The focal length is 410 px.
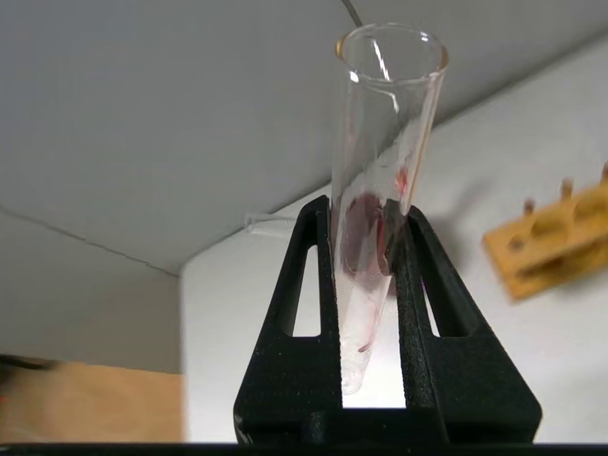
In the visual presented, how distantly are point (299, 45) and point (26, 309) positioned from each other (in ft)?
1.947

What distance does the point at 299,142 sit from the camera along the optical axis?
461mm

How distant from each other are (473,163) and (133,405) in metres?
1.822

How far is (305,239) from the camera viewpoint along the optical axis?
118 millimetres

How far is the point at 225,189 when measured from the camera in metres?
0.507

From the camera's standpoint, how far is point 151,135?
1.373 feet

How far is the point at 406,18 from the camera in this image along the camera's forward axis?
0.360 meters

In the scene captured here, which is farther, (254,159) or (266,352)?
(254,159)

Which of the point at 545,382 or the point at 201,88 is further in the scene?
the point at 201,88

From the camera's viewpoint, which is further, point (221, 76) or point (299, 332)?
point (299, 332)

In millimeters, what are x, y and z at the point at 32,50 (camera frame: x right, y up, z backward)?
(-214, 140, -330)

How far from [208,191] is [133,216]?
102 mm

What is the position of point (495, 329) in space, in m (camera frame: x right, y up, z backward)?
(0.170, -0.090, -0.353)

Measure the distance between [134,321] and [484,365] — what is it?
780mm

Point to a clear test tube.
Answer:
(388, 95)

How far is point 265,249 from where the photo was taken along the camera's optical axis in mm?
535

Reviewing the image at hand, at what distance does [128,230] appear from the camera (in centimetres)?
53.9

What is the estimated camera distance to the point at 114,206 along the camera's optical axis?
495mm
